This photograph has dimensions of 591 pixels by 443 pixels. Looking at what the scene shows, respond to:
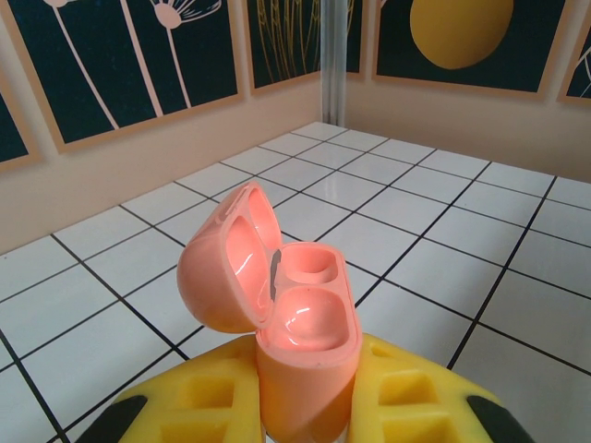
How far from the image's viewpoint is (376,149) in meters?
0.708

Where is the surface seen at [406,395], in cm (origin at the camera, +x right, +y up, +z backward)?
(2.2, -3.4, -7.2)

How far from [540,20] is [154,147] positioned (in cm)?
64.4

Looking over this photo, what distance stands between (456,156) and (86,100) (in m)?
0.609

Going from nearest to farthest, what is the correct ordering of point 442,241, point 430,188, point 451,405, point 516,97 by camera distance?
point 451,405
point 442,241
point 430,188
point 516,97

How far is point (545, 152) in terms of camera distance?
2.095ft

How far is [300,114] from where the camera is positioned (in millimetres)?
826

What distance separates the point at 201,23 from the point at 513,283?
1.862ft

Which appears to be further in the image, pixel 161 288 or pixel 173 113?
pixel 173 113

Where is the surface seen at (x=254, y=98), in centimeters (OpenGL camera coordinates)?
(-7.6, 24.2, -70.5)

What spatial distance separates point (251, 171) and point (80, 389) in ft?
1.409

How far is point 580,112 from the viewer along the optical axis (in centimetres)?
58.6

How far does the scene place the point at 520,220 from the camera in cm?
48.6

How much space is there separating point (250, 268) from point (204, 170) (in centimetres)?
60.4

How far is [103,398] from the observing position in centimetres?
29.4

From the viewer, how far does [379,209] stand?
0.521 meters

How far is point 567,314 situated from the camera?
34.7cm

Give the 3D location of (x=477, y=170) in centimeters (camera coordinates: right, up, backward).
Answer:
(31.4, 9.1, -61.9)

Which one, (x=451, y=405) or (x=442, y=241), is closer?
(x=451, y=405)

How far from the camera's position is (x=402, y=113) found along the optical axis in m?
0.786

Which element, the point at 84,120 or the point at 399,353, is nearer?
the point at 399,353

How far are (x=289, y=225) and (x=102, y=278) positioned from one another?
9.34 inches

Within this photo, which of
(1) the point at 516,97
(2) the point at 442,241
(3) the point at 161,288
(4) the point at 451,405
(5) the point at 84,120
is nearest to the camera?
(4) the point at 451,405
